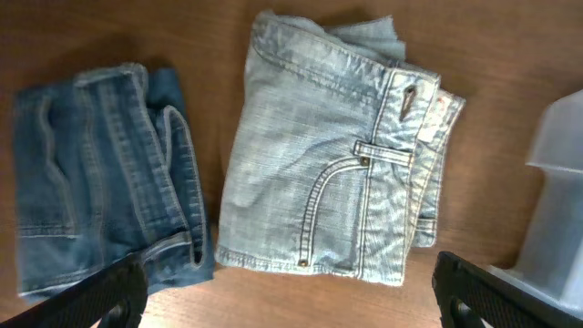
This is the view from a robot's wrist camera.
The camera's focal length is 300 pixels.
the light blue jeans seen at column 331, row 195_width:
193 mm
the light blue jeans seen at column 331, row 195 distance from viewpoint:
276 mm
